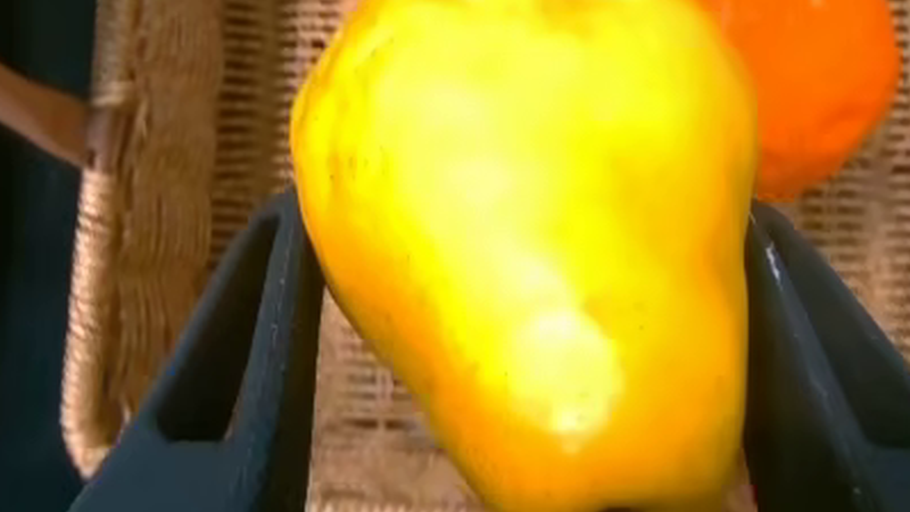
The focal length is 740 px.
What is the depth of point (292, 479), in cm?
9.7
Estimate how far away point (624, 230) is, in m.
0.087
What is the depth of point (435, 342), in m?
0.092
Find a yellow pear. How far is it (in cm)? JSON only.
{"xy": [524, 112], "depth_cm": 9.0}
